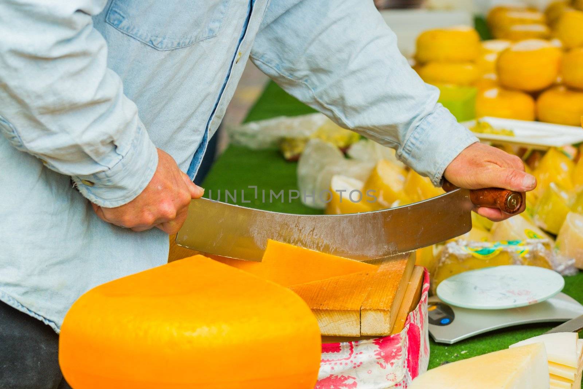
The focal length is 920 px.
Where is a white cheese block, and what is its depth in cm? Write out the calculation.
Location: (558, 347)
Edges: (512, 345), (578, 354)
Size in pixels = √((578 − 512)² + (354 − 345)²) = 67 px
True size ≈ 7.0 cm
Distance from the camera = focal length × true size / size in pixels = 920 × 7.0 / 67 = 96.1 cm
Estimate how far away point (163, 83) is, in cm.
97.8
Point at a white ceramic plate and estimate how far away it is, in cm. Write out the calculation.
Location: (500, 287)
Edges: (437, 291), (564, 282)
Size in pixels = √((564 − 437)² + (291 − 282)²) = 127 px
True size ≈ 16.7 cm
Distance from the camera = focal length × true size / size in pixels = 920 × 16.7 / 127 = 121.0 cm
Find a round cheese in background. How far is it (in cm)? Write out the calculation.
Location: (529, 65)
Edges: (498, 73), (561, 56)
Size in pixels = √((561 − 498)² + (73 − 56)²) = 65 px
True size ≈ 12.4 cm
Distance from the camera = focal length × true size / size in pixels = 920 × 12.4 / 65 = 175.5 cm
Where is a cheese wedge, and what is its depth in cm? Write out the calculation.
Location: (297, 264)
Edges: (210, 256), (376, 268)
Size in pixels = √((376 − 210)² + (268 − 256)²) = 166 px
True size ≈ 19.5 cm
Distance from the camera = focal length × true size / size in pixels = 920 × 19.5 / 166 = 108.1 cm
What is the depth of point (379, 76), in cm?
112.5
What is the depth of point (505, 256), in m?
1.288
